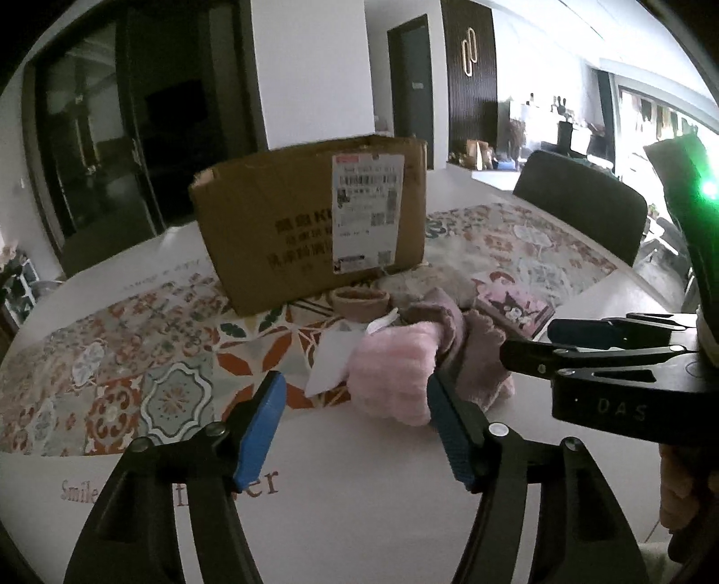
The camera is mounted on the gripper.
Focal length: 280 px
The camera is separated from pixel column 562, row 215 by 47.0 cm.
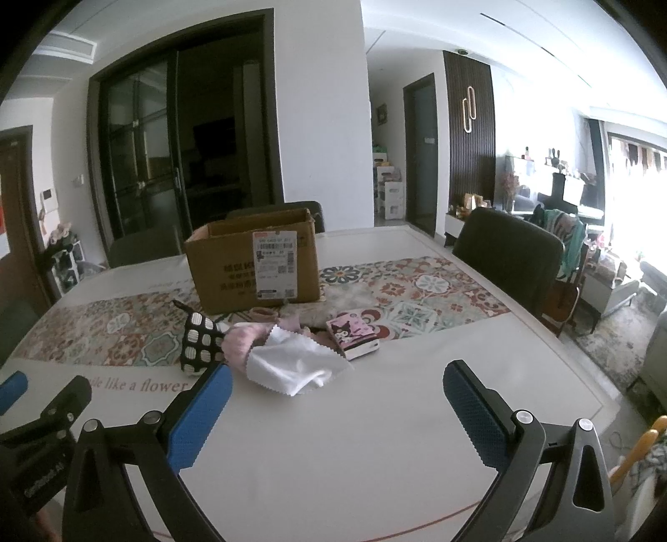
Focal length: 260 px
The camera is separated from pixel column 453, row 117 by 208.0 cm.
